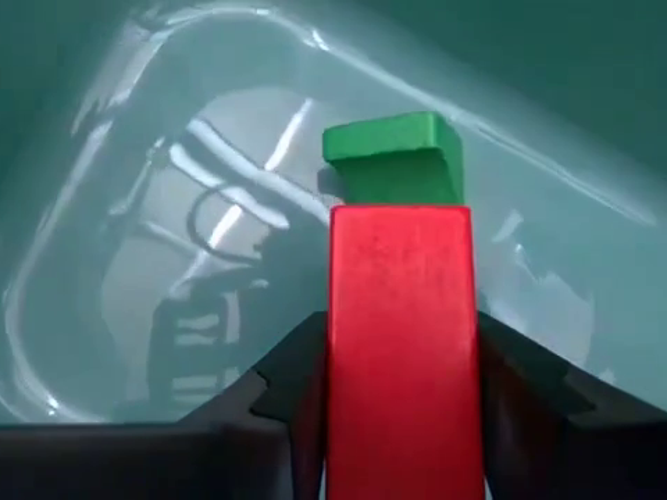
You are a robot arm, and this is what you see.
- Order the green block @ (395,150) and the red block @ (400,347) by distance to the camera: which is closest? Tell me briefly.
- the red block
- Can you estimate how far the green block @ (395,150) is from the red block @ (400,347)? A rough figure will do. Tell me briefly.
- Roughly 5 centimeters.
- What distance separates pixel (74,246) from the camera? A rough figure will do. Tell me briefly.
- The depth is 14 centimeters.
- Depth of pixel (121,59) from the viewer? A rough figure will do. Tell me briefly.
- I'd estimate 14 centimeters.
- From the camera, how far is pixel (185,124)? A rough figure will do. Tell me briefly.
- Estimated at 14 centimeters.
- What's the distance from my viewpoint to pixel (402,154)? A rough figure will do. Tell me briefly.
- Roughly 12 centimeters.
- is the camera less than 10 centimeters away from pixel (509,239)
- No.
- What's the distance from my viewpoint to pixel (395,168)? A rough figure will do. Tell me briefly.
- Somewhere near 12 centimeters.
